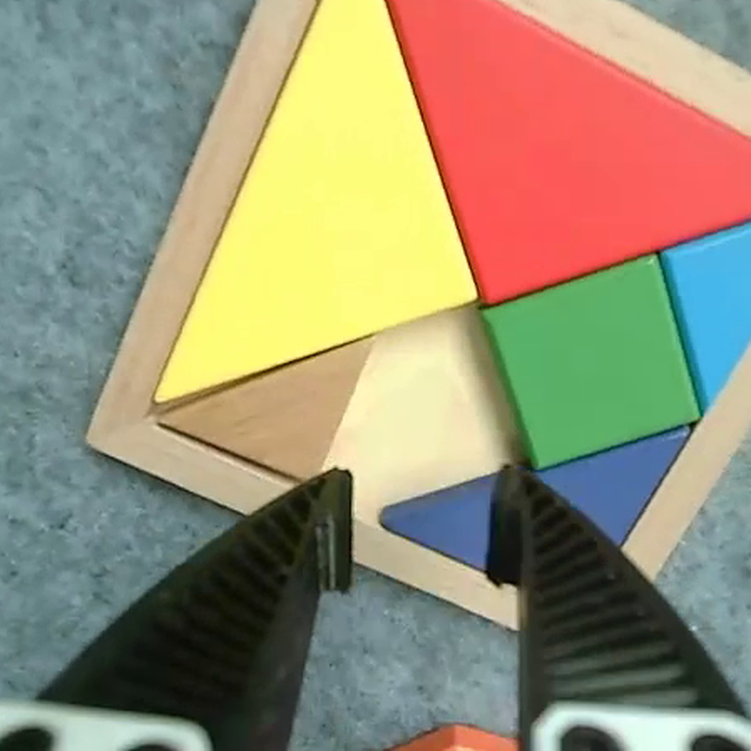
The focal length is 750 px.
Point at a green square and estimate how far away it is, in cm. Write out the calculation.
Position in the image: (589, 350)
Edge pixels: (509, 391), (677, 336)
Size in pixels = sqrt((677 - 509)**2 + (391 - 336)**2) = 177 px
Real size ~ 3.3 cm
Depth = focal length * real size / size in pixels = 750 * 3.3 / 177 = 14.0 cm
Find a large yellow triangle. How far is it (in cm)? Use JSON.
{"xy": [340, 250], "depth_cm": 14.1}
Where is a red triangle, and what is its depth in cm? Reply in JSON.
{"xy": [577, 173], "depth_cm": 13.6}
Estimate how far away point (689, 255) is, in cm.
14.0
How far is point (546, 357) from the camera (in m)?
0.145
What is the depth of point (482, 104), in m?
0.134
